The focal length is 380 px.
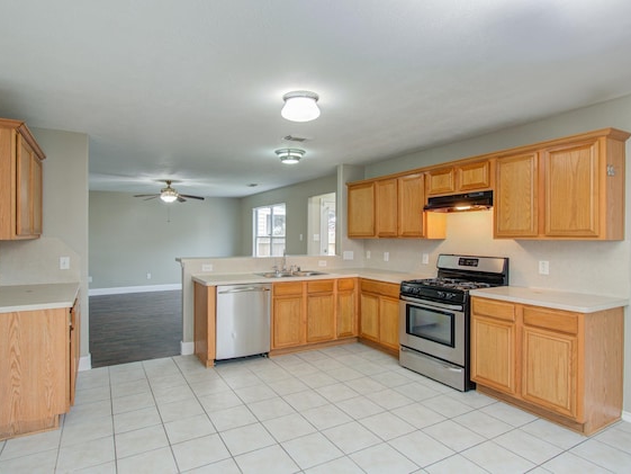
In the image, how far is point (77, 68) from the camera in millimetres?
2318

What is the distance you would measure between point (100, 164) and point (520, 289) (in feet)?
17.9

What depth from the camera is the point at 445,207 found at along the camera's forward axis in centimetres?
396

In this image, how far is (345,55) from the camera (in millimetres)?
2219

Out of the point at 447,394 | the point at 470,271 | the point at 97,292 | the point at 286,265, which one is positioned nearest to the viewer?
the point at 447,394

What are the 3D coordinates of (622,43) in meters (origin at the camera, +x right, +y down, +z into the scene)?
(1.65, -1.04, 2.14)

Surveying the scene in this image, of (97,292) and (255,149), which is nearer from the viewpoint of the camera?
(255,149)

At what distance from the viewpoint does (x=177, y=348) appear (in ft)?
14.8

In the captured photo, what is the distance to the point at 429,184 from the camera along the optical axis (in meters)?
4.16

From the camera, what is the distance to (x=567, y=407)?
2.69 meters

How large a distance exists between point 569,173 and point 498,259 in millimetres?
1043

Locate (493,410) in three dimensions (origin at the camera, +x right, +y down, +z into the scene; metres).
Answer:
(1.38, 1.35, 3.03)

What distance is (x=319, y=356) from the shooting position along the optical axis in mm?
4291

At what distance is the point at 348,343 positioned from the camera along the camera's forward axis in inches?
188

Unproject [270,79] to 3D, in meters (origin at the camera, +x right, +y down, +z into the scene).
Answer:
(-0.30, -1.05, 2.53)

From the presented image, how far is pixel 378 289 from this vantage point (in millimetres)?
4470

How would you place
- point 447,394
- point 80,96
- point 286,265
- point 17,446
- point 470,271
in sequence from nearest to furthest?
1. point 17,446
2. point 80,96
3. point 447,394
4. point 470,271
5. point 286,265

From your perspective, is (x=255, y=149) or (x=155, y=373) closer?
(x=155, y=373)

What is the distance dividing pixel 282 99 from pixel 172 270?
24.1ft

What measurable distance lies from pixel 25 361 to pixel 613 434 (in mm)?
3982

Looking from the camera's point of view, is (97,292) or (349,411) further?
(97,292)

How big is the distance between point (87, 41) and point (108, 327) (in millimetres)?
4602

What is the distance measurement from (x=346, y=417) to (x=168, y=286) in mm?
7369
